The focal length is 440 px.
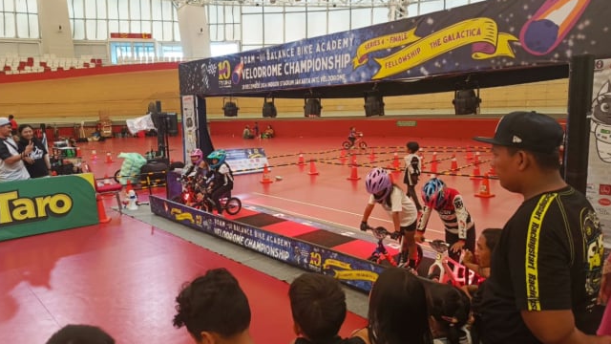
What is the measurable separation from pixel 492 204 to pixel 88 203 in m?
9.53

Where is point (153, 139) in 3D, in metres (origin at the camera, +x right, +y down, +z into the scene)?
(-11.18, -2.42, 32.22)

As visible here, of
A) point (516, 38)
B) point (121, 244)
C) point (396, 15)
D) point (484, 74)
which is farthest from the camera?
point (396, 15)

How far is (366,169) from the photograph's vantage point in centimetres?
1641

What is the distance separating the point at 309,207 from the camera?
10978 mm

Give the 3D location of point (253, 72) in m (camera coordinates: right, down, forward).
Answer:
(-1.07, -2.05, 9.01)

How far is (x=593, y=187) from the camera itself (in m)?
4.41

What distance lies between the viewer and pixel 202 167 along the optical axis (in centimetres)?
1023

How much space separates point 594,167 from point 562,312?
11.1ft

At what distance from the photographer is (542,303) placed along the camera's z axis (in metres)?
1.65

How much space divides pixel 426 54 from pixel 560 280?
458 centimetres

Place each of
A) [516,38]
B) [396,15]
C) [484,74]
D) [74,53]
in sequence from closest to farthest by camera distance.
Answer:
1. [516,38]
2. [484,74]
3. [396,15]
4. [74,53]

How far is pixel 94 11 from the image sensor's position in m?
40.7

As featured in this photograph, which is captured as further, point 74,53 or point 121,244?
point 74,53

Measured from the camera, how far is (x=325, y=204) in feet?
37.2

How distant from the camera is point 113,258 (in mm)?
7588

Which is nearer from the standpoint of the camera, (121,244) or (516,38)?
(516,38)

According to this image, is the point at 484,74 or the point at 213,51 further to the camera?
the point at 213,51

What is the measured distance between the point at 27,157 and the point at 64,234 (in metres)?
1.72

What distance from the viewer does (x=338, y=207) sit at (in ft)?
35.7

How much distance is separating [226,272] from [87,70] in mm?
33290

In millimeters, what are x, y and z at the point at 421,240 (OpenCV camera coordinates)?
(1356, 798, 5126)

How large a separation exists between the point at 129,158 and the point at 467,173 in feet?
37.0
